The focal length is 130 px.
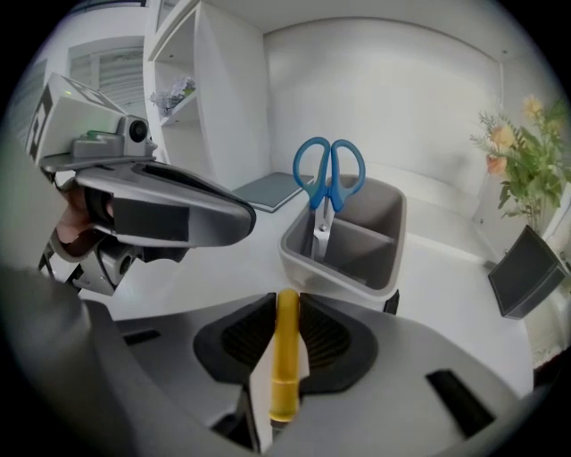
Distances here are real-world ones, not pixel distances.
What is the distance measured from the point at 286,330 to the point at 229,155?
359mm

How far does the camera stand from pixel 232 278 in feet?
0.506

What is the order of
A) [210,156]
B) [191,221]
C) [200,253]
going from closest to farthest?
1. [191,221]
2. [200,253]
3. [210,156]

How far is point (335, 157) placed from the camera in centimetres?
11.8

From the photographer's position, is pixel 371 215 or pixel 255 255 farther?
pixel 255 255

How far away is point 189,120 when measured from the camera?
1.059 ft

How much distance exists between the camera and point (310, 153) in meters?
0.384

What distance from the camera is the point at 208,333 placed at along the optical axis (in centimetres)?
4.4

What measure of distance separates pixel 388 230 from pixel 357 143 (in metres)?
0.319

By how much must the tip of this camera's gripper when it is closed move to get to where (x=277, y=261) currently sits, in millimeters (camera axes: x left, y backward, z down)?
(7, -67, -9)

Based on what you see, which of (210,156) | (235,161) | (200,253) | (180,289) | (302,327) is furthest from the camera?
(235,161)

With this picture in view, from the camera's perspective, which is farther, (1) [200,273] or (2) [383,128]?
(2) [383,128]

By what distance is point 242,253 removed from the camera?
187 mm

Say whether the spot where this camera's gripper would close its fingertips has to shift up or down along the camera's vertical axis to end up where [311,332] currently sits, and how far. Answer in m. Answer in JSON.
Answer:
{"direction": "down", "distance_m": 0.019}

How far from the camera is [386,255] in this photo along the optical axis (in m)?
0.102

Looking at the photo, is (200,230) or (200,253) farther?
(200,253)

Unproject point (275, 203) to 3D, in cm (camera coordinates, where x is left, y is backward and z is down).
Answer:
(2.7, -27.1, -5.2)

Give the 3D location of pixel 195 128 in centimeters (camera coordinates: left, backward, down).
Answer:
(33.6, -36.5, -36.5)

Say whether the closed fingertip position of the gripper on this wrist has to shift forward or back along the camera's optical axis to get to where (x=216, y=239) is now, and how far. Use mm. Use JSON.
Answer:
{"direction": "back", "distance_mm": 35}

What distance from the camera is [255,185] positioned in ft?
1.191

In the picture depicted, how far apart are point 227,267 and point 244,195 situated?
0.650 feet

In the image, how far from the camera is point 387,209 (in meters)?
0.136

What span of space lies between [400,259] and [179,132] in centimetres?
62.5

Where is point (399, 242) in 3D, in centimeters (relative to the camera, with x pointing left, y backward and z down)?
(-8.7, -8.7, 1.1)

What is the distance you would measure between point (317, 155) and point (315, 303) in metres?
0.408

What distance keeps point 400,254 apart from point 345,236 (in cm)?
5.2

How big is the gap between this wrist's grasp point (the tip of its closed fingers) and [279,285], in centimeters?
4.3
